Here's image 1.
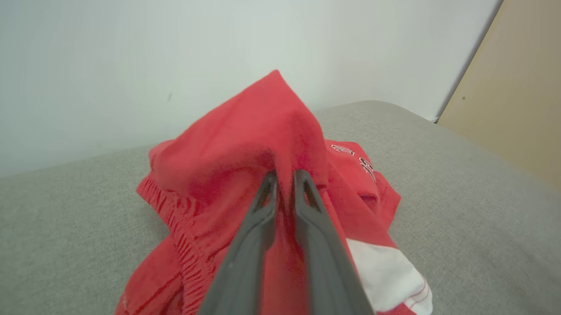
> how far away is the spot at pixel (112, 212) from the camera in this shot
That's 18.7cm.
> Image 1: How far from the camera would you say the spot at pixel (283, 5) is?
That's 46.0cm.
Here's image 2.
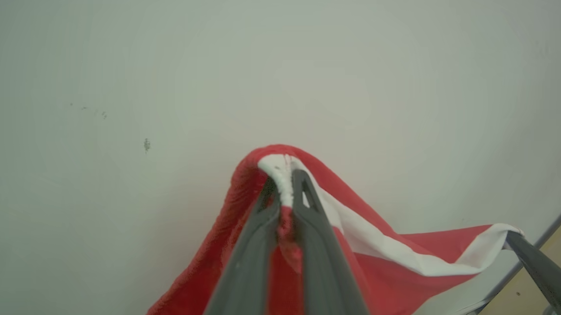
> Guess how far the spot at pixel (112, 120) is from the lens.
Approximately 16.2cm.
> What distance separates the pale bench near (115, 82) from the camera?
About 15.5cm from the camera.
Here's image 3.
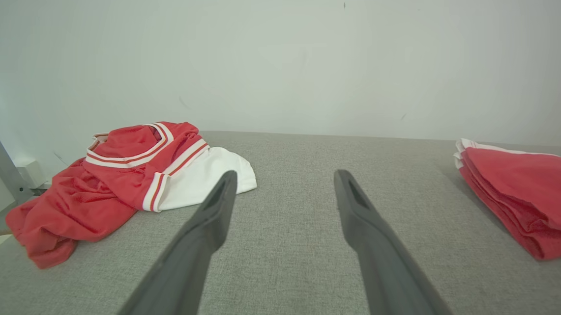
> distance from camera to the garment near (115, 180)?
About 28.7cm.
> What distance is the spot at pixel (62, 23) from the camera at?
The depth is 57.9cm.
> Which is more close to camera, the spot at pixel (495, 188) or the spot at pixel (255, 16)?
The spot at pixel (495, 188) is nearer.
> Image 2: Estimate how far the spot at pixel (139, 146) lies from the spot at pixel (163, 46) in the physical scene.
Around 7.3cm.
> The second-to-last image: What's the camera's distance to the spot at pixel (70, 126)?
Somewhere near 15.2cm.
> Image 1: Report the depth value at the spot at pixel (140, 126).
It's 41.7cm away.
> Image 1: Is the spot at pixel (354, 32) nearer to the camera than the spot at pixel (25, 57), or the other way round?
Should be the spot at pixel (25, 57).
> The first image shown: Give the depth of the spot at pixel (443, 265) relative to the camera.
I'd say 20.2cm.
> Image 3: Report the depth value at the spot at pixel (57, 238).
The depth is 21.4cm.
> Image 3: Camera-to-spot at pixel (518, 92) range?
The spot at pixel (518, 92) sits about 56.6cm away.
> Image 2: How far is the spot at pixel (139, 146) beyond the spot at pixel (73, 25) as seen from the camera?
It's 4.0cm deeper.
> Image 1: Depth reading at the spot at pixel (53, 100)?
The depth is 32.8cm.
